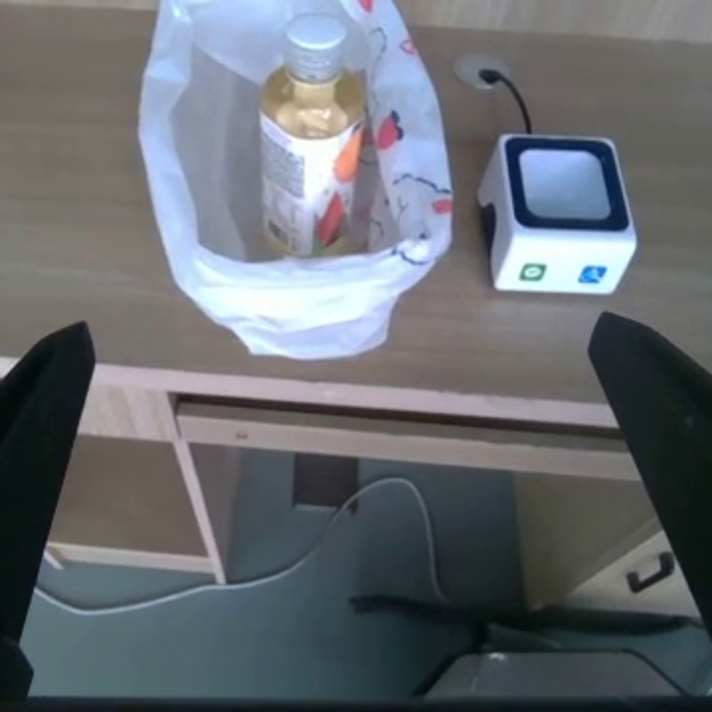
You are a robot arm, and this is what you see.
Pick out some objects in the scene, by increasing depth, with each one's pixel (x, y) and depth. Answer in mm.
- juice bottle: [313, 109]; 398 mm
- white plastic bag: [208, 62]; 538 mm

